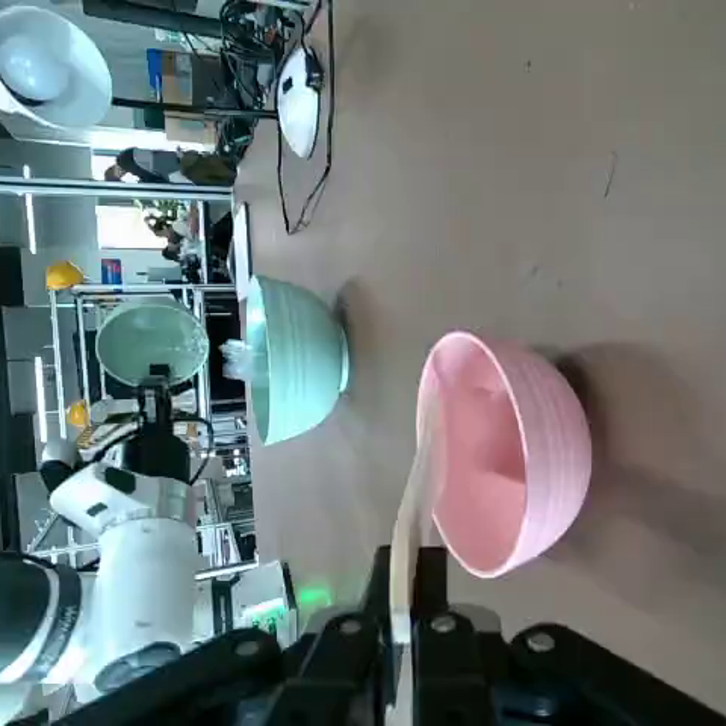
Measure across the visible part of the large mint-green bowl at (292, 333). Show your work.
Physical span ≈ 16.3 cm
Edge pixels: (291, 284), (305, 430)
Span in pixels = sqrt((305 - 291)^2 + (430 - 284)^2) = 147 px
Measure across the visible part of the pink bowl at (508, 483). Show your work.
Physical span ≈ 9.6 cm
Edge pixels: (489, 343), (526, 560)
Span in pixels = sqrt((526 - 489)^2 + (560 - 343)^2) = 220 px
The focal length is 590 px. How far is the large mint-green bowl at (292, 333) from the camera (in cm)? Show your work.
Distance = focal length * physical span / span in pixels = 590 * 16.3 / 147 = 65.4 cm
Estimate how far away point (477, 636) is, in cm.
10.6
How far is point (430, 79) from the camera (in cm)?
43.4
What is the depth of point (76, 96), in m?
0.628
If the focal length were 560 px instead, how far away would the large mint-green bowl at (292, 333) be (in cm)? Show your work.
Distance = focal length * physical span / span in pixels = 560 * 16.3 / 147 = 62.1 cm
